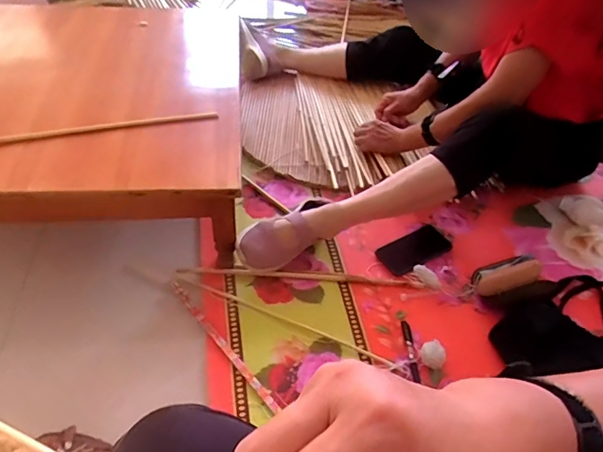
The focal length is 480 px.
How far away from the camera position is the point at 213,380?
0.799 metres

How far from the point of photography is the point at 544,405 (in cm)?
24.7

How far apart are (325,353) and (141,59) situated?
71.4cm

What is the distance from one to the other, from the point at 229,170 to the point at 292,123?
0.462 metres

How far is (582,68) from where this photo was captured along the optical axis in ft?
3.004

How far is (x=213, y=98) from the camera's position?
952mm

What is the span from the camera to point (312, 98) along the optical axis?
4.309ft

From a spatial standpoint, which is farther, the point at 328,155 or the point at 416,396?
the point at 328,155

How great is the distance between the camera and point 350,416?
163 mm

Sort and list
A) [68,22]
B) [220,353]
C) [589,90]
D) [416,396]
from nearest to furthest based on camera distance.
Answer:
[416,396]
[220,353]
[589,90]
[68,22]

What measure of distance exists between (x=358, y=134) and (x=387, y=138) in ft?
0.235

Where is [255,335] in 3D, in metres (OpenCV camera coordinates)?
(-0.083, 0.198, 0.870)

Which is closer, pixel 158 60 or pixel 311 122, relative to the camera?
pixel 158 60

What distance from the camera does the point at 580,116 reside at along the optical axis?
1104mm

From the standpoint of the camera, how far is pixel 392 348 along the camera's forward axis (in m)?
0.860

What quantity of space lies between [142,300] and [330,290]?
406 millimetres

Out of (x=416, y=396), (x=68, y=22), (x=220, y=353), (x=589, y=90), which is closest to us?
(x=416, y=396)

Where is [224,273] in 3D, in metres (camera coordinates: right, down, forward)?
(-0.150, 0.093, 0.933)

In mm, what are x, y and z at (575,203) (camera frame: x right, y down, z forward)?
(639, -52, 1117)

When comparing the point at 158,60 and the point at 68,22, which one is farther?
the point at 68,22

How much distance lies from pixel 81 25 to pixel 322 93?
61.8 centimetres

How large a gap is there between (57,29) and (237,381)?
892 mm

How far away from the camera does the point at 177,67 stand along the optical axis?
1011 millimetres
